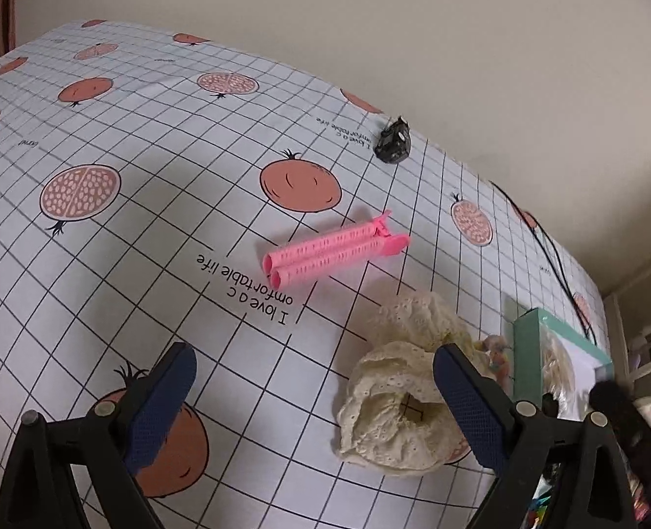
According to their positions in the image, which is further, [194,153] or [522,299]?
[522,299]

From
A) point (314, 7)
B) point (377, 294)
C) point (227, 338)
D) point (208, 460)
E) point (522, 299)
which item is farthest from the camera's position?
point (314, 7)

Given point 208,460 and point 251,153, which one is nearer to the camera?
point 208,460

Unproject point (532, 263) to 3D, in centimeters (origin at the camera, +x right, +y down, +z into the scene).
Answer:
(27.2, -0.1, 32.7)

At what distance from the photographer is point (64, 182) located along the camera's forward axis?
6.42 inches

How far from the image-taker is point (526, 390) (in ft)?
0.648

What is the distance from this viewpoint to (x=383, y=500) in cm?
13.8

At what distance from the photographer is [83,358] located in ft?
0.394

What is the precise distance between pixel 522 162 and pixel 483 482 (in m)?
0.427

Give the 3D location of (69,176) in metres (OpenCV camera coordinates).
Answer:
(-0.202, -0.070, 0.167)

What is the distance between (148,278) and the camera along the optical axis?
15.9cm

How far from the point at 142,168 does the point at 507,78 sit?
446 millimetres

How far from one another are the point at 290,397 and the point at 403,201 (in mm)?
205

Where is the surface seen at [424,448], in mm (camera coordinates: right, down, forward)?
(56, 102, 138)

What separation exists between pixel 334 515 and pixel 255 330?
0.121 m

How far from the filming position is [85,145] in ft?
0.610

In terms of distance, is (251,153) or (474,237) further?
(474,237)

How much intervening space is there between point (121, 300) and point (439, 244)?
0.851 ft

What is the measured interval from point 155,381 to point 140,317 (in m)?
0.088

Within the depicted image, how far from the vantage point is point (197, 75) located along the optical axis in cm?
28.7

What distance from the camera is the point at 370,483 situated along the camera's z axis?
14.2 centimetres

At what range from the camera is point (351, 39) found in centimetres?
33.5

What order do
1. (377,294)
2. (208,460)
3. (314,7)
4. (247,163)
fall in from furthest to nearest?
(314,7), (247,163), (377,294), (208,460)
